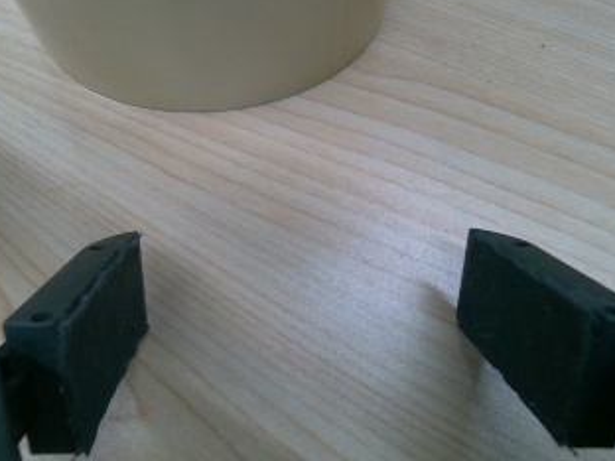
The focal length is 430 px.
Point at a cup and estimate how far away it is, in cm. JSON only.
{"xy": [184, 50], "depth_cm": 11.4}
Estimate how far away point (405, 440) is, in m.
0.090
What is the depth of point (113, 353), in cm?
7.1
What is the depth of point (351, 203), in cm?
11.9
